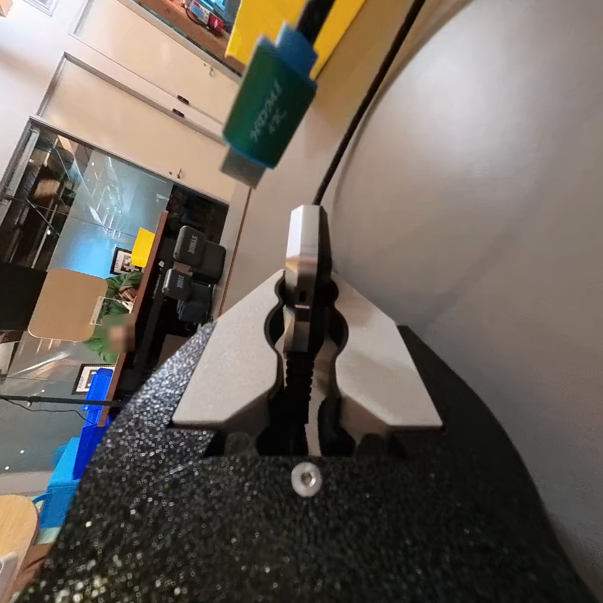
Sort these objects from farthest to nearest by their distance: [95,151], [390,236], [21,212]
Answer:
[95,151], [21,212], [390,236]

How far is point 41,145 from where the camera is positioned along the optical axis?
9.841ft

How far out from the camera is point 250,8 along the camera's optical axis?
0.25 m

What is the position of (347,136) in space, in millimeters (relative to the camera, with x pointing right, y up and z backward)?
(38, 134, -209)

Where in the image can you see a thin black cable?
(349, 131)

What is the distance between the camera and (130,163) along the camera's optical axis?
3.41 m

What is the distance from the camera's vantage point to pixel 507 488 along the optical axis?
5.2 cm

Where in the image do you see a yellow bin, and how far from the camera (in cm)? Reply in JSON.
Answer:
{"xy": [262, 24], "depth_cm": 26.6}

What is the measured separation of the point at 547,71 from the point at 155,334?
184.5 centimetres

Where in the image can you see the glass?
[118, 200]

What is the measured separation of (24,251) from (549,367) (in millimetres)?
4228

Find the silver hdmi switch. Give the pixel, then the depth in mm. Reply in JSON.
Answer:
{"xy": [304, 238], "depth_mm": 106}

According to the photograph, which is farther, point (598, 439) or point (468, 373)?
point (468, 373)

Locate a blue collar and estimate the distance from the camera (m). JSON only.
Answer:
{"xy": [296, 53], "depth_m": 0.081}

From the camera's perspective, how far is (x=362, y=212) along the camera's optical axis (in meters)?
0.18

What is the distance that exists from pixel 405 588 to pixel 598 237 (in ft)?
0.33

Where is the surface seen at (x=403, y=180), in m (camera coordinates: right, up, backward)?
(0.060, 0.071, -0.150)

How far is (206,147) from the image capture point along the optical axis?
13.020 ft

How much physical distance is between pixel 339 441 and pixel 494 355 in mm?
87

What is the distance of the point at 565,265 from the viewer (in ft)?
0.26

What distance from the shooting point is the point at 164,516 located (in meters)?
0.04

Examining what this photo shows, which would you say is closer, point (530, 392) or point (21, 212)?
point (530, 392)
